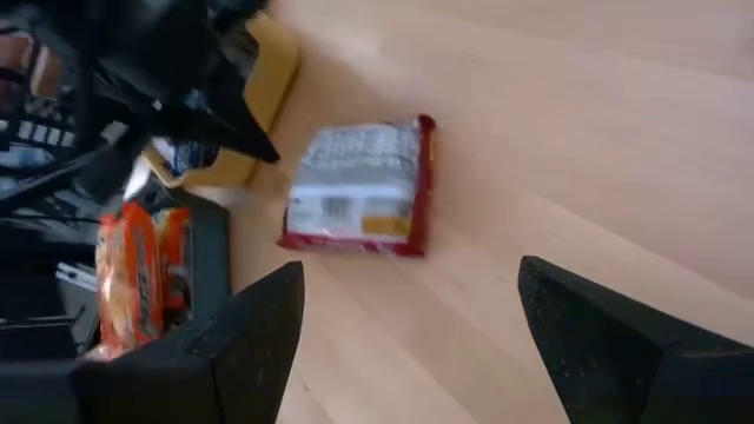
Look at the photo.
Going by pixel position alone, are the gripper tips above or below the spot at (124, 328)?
Above
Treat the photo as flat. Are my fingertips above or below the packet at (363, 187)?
Below
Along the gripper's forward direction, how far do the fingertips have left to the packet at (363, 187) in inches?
7.0 inches
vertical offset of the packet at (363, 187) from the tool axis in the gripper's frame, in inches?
1.1 inches down
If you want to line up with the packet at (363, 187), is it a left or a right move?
Left
